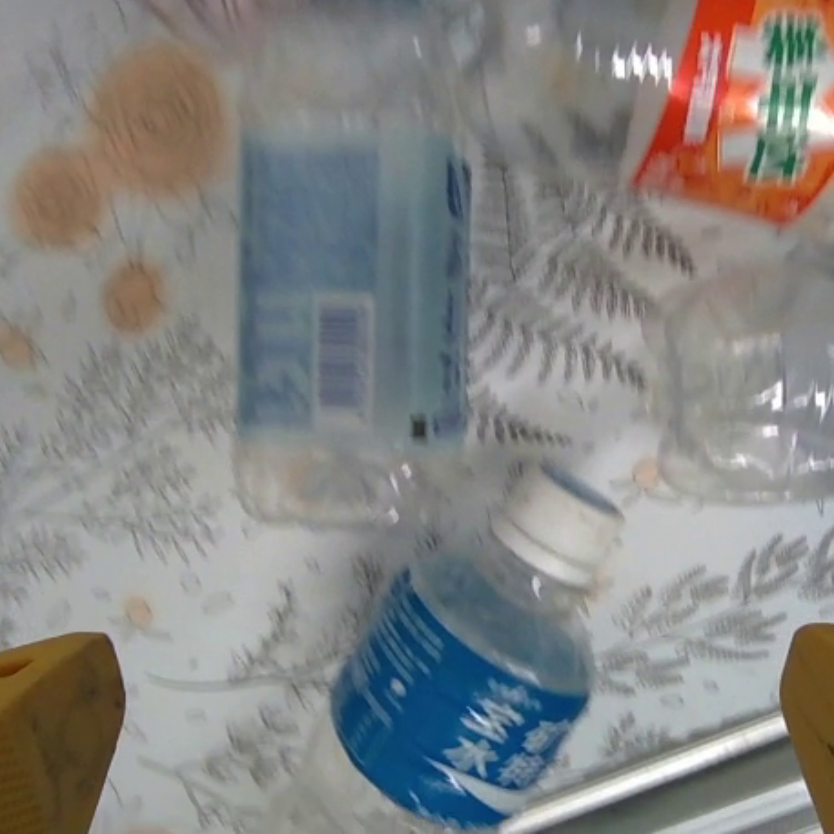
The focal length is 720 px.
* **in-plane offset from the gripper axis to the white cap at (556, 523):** right by 0.028 meters, down by 0.037 meters
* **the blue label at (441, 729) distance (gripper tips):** 0.093 meters
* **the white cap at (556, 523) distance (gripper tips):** 0.096 meters
